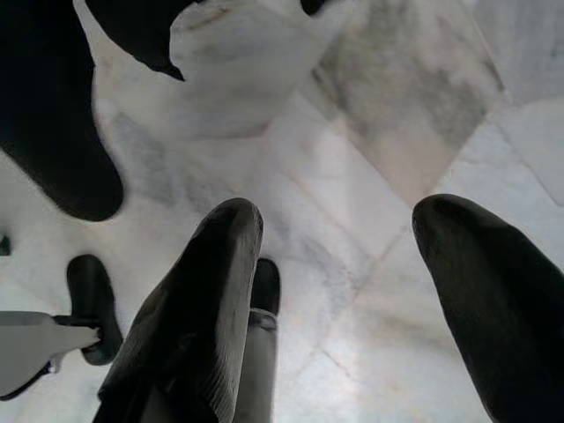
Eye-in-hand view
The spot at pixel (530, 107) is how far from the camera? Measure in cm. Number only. 65.1
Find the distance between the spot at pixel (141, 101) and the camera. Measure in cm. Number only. 63.9
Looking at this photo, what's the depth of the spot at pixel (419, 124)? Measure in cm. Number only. 64.3
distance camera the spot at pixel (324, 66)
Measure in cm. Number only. 64.3
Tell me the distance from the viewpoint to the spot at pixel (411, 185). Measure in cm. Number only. 63.9
